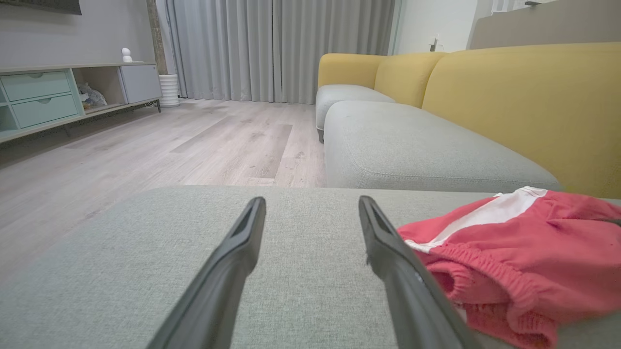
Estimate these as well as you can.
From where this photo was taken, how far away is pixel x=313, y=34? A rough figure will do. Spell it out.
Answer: Three hundred ten centimetres
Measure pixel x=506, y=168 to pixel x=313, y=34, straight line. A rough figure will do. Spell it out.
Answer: Three hundred twenty-three centimetres
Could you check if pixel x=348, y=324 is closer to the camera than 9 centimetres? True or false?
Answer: False
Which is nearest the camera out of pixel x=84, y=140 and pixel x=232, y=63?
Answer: Pixel x=84, y=140
